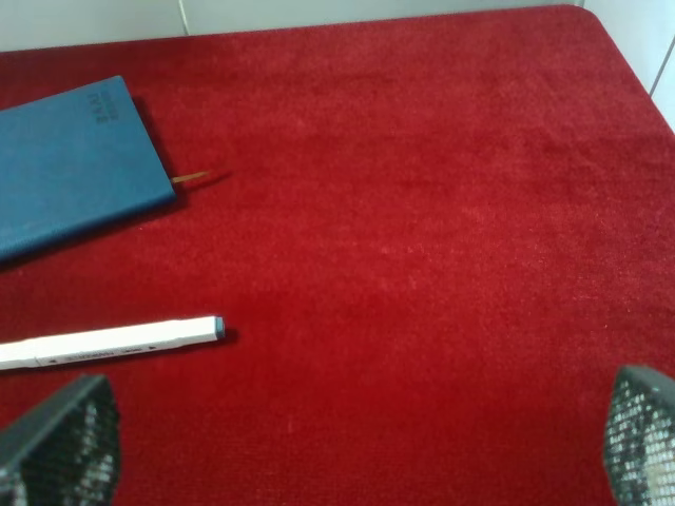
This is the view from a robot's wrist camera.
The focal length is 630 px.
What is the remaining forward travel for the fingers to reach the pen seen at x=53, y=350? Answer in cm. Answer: 25.0cm
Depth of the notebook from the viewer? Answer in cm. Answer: 50.5cm
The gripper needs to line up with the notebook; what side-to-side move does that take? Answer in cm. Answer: Left: 20.4cm
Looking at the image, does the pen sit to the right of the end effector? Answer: Nope
